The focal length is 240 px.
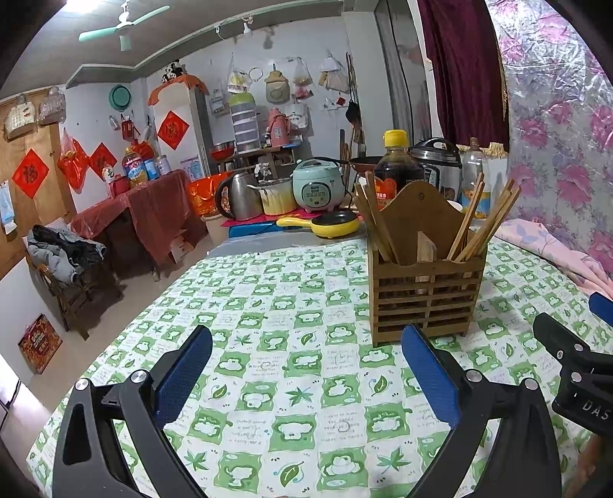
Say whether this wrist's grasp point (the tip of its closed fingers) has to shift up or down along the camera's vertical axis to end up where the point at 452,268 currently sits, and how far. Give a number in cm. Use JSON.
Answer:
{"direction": "up", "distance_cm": 2.7}

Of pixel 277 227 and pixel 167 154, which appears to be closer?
pixel 277 227

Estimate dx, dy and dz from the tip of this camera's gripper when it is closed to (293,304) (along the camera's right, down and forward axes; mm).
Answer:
(-24, 39, 270)

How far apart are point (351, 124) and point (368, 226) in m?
2.307

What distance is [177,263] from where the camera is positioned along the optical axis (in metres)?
1.836

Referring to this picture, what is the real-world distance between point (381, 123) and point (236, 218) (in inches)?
67.54

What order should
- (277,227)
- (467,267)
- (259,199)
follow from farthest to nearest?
(259,199), (277,227), (467,267)

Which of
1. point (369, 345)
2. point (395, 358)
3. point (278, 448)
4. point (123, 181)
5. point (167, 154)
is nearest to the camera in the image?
point (278, 448)

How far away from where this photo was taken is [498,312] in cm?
27.8

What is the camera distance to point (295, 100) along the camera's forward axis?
1970mm

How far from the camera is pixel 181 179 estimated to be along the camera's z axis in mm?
1797

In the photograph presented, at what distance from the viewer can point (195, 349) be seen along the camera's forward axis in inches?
3.56

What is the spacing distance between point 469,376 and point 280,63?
2.684 m

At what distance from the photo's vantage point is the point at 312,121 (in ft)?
6.845

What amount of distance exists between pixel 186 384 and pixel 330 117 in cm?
249.1

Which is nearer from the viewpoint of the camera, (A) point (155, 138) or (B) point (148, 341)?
(B) point (148, 341)

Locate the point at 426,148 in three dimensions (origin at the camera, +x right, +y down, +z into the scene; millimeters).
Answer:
(498, -474, 817)

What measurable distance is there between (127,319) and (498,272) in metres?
1.877

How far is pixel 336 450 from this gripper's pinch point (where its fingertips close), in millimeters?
147

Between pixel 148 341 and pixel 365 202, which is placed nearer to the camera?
pixel 365 202

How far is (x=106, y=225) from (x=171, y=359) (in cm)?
182.7

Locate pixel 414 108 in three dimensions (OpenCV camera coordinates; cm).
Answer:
(99.2, -141.3, 168.4)

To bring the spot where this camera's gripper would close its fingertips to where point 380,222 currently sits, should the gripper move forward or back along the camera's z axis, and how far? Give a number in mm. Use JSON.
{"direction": "forward", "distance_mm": 80}

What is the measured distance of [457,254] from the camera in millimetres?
272

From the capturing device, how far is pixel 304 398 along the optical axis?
0.227 meters

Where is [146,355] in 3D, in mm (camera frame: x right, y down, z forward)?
(-262, 153, 296)

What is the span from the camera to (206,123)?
6.763 ft
